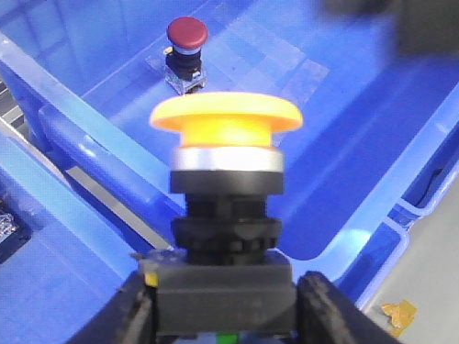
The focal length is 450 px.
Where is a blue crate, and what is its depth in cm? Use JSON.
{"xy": [79, 61], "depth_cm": 43.5}
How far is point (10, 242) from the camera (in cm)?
38.2
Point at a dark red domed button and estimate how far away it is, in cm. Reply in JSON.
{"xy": [187, 32], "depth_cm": 42.1}
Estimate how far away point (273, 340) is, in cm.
9.3
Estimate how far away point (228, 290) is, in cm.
9.0
